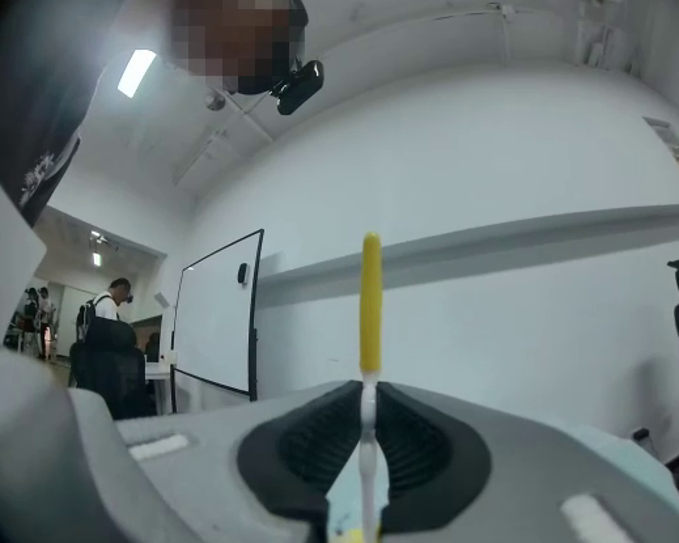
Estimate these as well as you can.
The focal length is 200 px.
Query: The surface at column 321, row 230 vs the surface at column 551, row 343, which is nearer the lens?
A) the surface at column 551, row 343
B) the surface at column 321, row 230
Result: A
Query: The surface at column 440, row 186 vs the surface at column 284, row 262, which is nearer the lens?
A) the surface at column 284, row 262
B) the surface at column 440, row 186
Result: B
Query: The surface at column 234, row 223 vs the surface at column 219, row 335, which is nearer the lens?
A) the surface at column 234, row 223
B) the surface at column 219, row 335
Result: B
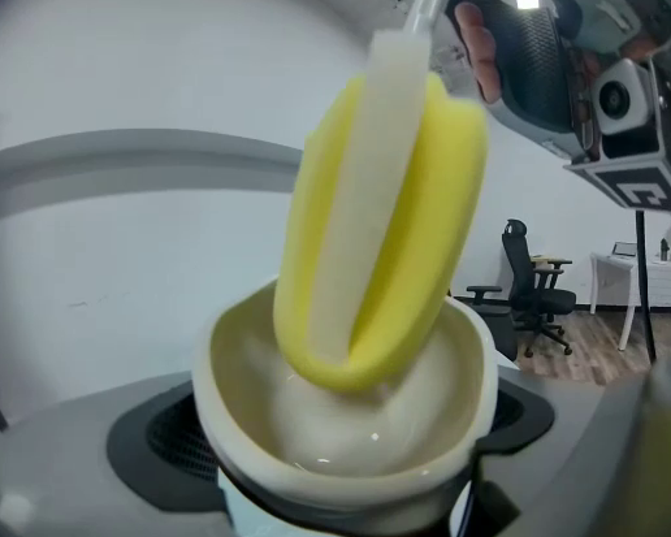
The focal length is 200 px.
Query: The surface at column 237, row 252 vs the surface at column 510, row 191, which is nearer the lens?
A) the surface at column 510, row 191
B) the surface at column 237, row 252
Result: B
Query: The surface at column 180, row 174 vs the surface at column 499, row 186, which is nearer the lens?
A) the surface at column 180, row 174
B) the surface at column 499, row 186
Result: A
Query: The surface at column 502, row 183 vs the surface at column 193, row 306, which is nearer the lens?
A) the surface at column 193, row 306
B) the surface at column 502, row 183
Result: A
